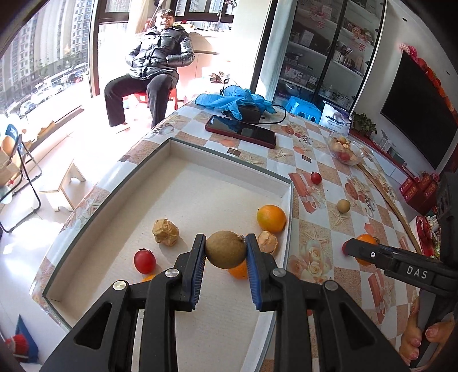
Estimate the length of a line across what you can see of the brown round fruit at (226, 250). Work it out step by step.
True size ≈ 2.5 cm
Edges: (226, 230), (226, 269)
Apparent size = 269 − 230 = 39 px
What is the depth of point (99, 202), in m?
0.196
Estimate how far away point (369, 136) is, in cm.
162.0
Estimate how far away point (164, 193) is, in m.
0.232
